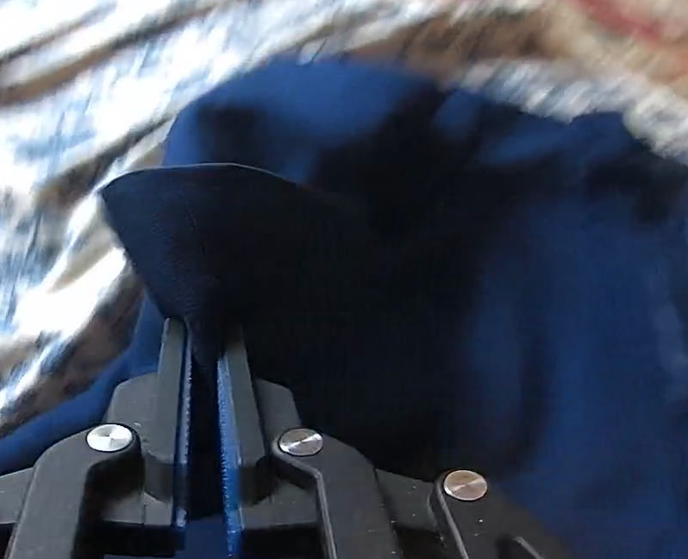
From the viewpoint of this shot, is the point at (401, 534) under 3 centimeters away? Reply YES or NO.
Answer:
NO
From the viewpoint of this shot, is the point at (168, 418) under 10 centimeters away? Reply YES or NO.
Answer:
YES
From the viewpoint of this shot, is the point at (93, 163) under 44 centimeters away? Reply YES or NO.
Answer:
YES
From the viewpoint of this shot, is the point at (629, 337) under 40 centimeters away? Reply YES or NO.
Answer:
YES
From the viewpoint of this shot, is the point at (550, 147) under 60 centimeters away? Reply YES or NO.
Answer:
YES
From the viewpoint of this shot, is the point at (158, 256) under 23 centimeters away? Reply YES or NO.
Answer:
YES
